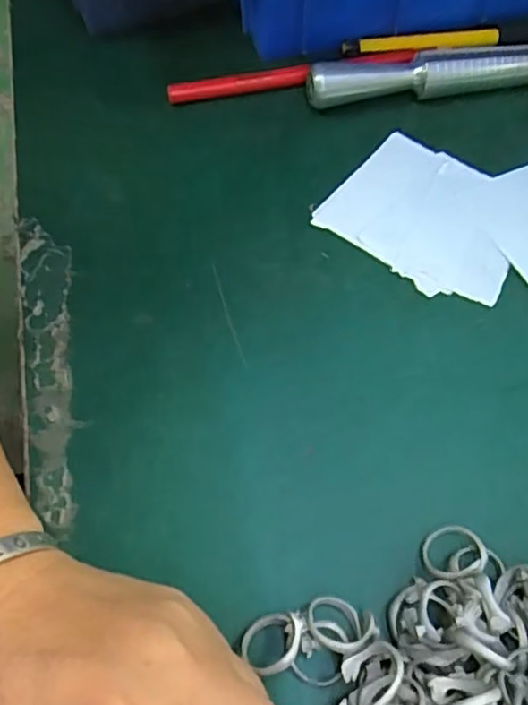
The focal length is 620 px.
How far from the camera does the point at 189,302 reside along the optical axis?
283 mm

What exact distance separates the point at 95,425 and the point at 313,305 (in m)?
0.11

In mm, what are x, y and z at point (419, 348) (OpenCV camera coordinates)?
(68, -2, 268)

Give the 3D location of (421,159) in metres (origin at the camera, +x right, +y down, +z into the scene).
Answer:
(0.080, -0.098, 0.315)

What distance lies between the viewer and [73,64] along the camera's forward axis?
36.6cm

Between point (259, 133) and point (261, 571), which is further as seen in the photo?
point (259, 133)

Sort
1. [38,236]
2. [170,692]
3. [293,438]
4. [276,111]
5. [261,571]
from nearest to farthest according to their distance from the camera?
1. [170,692]
2. [261,571]
3. [293,438]
4. [38,236]
5. [276,111]

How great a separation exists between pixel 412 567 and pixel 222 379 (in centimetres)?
10.7

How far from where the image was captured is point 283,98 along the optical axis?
0.34 metres

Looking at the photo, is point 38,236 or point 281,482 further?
point 38,236

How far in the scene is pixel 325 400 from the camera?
0.855 ft

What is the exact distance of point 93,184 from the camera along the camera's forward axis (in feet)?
1.05

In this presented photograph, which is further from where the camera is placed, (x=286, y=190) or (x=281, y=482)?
(x=286, y=190)

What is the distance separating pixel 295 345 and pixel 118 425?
83 millimetres

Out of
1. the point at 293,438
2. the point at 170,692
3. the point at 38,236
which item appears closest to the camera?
the point at 170,692

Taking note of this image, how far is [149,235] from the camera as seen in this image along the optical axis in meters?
0.30

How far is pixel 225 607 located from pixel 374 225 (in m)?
0.18

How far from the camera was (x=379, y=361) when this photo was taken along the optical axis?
0.27 m

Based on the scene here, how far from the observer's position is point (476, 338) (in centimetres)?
26.9

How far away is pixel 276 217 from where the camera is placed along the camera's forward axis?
30.5 cm

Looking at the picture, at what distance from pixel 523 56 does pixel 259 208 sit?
168 millimetres

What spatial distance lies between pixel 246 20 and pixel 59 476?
0.27 metres

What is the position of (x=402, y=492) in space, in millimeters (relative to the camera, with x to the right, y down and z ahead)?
(54, 55, 239)
